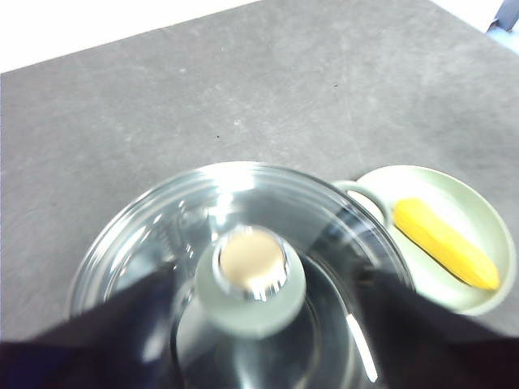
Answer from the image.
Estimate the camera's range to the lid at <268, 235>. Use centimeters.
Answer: Roughly 22.0 centimeters.
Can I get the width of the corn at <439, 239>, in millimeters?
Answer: Around 38 millimeters, I'd say.
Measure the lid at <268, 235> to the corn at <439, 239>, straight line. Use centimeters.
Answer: Looks like 27.0 centimeters.
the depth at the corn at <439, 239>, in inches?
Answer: About 16.1 inches from the camera.
